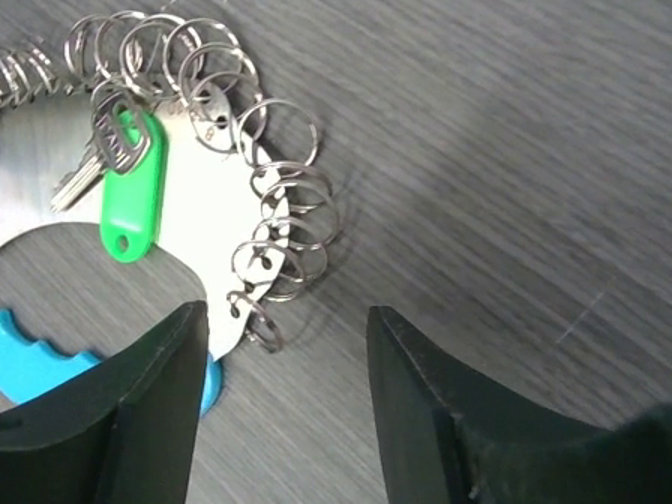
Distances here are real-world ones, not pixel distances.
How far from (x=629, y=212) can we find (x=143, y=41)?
148 mm

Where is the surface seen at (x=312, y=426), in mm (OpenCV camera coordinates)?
(-7, 51, 173)

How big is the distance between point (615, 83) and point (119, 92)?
0.145m

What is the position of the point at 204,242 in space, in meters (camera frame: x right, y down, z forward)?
(-0.041, -0.003, 0.180)

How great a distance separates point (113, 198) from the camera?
0.188 metres

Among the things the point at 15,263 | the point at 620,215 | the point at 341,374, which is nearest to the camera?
the point at 620,215

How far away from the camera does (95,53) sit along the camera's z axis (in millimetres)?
190

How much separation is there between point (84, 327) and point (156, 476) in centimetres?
12.9

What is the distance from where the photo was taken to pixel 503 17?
0.141 metres

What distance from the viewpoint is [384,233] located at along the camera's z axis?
0.519 ft

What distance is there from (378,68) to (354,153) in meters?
0.023

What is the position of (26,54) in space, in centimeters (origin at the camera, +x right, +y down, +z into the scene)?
(-11.3, -7.2, 20.6)

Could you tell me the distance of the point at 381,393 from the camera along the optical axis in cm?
12.8

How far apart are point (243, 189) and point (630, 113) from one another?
0.101 m

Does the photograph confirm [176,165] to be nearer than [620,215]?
No

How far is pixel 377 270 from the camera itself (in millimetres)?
160

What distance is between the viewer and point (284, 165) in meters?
0.167

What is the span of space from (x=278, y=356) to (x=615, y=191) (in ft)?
0.327

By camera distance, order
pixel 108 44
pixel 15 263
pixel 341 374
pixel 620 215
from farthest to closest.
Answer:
pixel 15 263 > pixel 108 44 > pixel 341 374 > pixel 620 215

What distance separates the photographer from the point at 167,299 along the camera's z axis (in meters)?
0.191

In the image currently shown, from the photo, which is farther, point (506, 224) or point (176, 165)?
point (176, 165)

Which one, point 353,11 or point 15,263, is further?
point 15,263

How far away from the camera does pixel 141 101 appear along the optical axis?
0.186 metres
